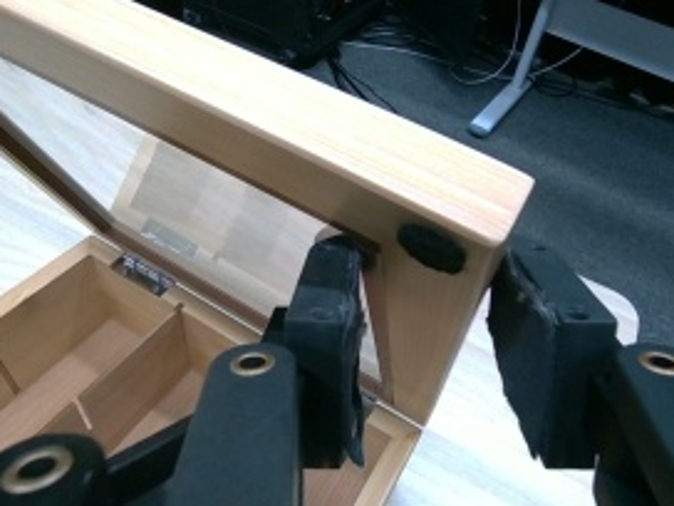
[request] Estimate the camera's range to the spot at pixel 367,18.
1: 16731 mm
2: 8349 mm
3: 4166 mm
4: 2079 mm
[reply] 4
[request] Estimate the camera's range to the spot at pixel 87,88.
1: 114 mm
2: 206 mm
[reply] 1
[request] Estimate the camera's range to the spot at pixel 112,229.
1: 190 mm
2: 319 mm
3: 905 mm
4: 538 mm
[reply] 2
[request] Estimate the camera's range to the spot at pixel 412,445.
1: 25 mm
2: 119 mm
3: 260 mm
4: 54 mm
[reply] 3
